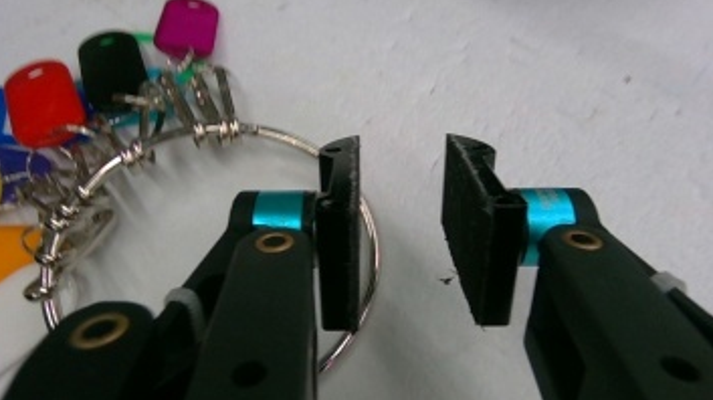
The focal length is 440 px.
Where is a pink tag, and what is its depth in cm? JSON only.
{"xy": [184, 35], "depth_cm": 16.6}
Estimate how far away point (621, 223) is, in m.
0.13
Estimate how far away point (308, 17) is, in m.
0.19
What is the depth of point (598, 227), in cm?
8.2
